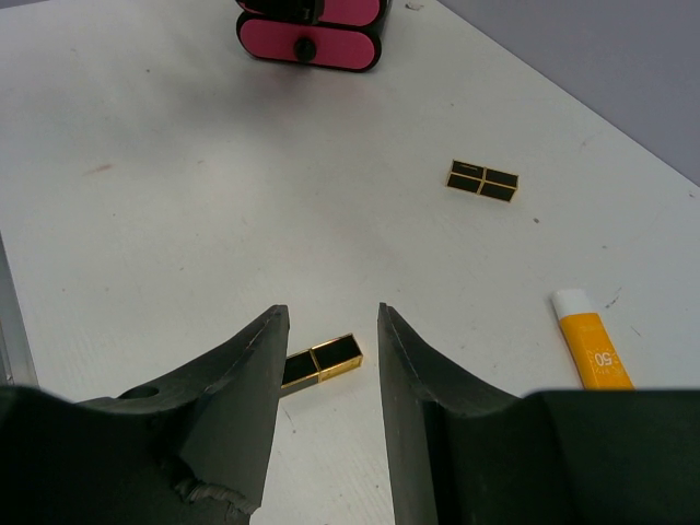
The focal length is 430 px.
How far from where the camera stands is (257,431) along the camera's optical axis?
0.10 m

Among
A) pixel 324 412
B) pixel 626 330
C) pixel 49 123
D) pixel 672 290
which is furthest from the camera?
pixel 49 123

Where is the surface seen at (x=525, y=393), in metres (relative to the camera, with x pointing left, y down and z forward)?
(-0.145, 0.103, 0.353)

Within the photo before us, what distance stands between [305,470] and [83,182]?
1.238 feet

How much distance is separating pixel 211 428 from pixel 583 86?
2.200 ft

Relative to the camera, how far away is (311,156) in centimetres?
49.5

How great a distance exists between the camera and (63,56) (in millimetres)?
580

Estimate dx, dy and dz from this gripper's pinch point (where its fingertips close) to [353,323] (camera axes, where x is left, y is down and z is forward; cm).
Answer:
(-0.9, 3.1, 23.0)

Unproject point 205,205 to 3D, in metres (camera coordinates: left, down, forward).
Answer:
(0.151, -0.067, 0.445)

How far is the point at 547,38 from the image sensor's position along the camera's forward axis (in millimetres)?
592

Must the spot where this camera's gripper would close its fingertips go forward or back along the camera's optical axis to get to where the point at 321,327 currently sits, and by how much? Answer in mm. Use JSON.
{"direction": "forward", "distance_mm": 226}

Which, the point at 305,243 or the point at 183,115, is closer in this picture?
the point at 305,243

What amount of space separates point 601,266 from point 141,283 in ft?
1.47

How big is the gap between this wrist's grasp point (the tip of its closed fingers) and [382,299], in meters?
0.25

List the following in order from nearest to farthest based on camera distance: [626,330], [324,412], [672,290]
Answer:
[324,412] → [626,330] → [672,290]

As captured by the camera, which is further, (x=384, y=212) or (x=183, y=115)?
(x=183, y=115)

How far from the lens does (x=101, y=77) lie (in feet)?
1.83

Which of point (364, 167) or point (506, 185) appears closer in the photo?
point (506, 185)

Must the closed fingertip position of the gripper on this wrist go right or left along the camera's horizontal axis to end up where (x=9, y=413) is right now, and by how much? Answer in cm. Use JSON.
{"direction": "left", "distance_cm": 2.0}

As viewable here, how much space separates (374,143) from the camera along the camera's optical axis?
51.4cm

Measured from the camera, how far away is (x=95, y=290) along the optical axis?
0.38m

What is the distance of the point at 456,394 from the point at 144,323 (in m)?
0.35

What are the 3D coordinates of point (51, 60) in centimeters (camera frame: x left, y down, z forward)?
(40.3, -28.1, 57.2)

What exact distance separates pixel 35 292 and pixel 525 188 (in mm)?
506

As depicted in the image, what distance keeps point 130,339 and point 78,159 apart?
0.24 metres

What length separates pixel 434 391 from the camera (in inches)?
3.05

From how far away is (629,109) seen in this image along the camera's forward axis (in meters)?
0.54
